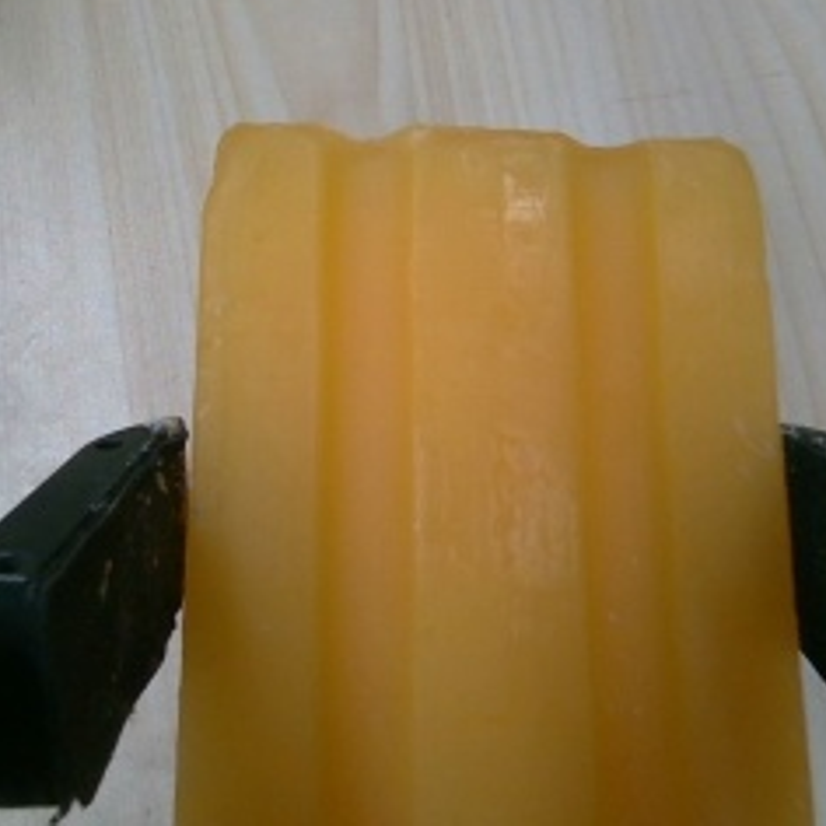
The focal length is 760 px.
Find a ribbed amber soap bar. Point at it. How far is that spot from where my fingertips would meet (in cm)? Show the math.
Where the fingertips would meet: pixel (457, 449), depth ≈ 11.2 cm
Ribbed amber soap bar: pixel (488, 638), depth ≈ 7.5 cm
Ahead = object depth − fingertip depth = 7.5 − 11.2 = -3.7 cm
Right of the fingertips ≈ 0.0 cm
Down from the fingertips ≈ 1.6 cm
Total distance = √(ahead² + right² + down²) = √((-3.7)² + 0.0² + 1.6²) = 4.0 cm
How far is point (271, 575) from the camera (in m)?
0.077
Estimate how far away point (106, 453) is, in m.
0.084
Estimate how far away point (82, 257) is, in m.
0.180
